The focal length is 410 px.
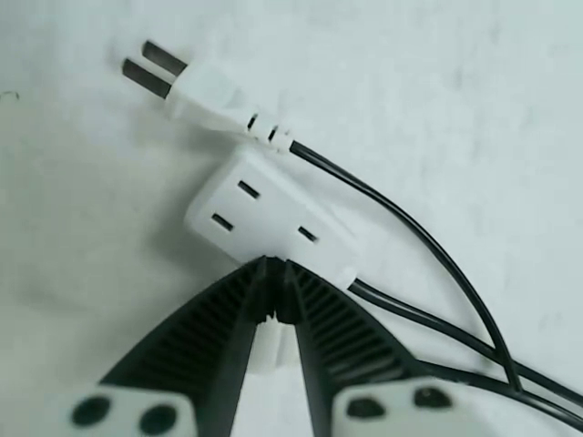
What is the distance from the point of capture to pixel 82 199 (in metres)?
0.130

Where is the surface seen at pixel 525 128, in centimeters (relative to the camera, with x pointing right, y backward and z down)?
(9.3, -16.9, -3.7)

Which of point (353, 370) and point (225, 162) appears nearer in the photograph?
point (353, 370)

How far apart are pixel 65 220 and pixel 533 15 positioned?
0.631 feet

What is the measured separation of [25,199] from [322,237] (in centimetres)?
9.3

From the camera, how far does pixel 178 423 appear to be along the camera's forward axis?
0.236 ft

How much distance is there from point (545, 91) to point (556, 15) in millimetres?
33

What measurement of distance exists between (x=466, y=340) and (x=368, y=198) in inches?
2.85

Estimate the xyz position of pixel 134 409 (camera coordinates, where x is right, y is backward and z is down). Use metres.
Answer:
(-0.030, -0.074, 0.034)

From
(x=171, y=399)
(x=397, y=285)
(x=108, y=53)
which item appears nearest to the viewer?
(x=171, y=399)

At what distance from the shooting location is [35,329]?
130 mm

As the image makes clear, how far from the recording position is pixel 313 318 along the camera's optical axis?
105mm

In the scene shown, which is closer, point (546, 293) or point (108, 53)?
point (108, 53)

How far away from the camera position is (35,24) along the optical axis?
12.5 cm

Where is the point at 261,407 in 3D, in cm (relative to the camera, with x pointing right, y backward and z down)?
(-1.3, -14.9, 6.8)

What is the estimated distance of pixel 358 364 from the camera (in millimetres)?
89

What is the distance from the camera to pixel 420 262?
0.165 meters

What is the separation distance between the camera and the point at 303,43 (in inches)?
5.69

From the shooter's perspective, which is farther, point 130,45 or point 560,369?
point 560,369

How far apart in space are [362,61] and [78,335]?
135 mm

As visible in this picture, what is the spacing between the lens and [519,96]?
16.8cm

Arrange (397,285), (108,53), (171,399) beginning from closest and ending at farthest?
(171,399) < (108,53) < (397,285)

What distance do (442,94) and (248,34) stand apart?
0.076 meters
